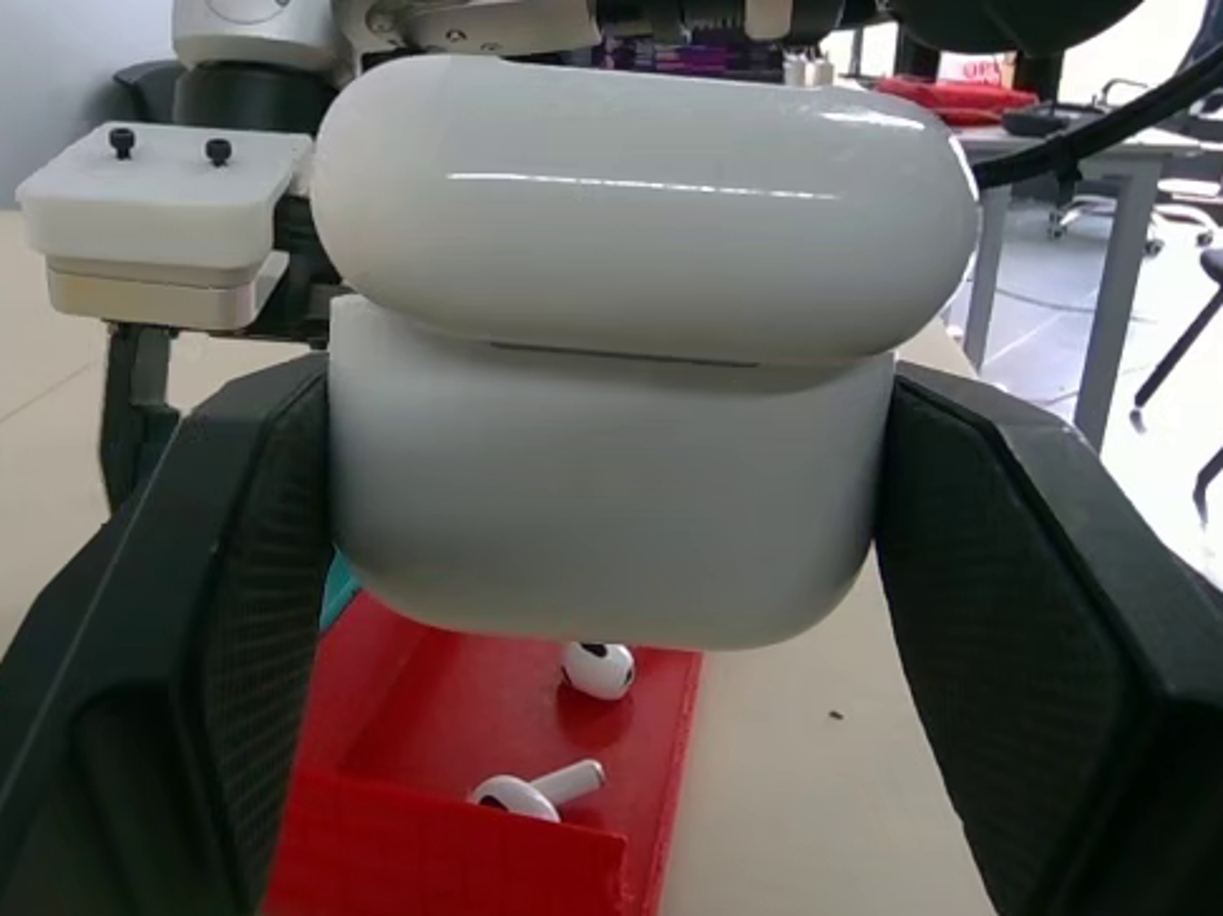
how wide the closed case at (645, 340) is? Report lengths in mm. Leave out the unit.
49
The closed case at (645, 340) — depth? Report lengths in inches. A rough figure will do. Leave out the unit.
3
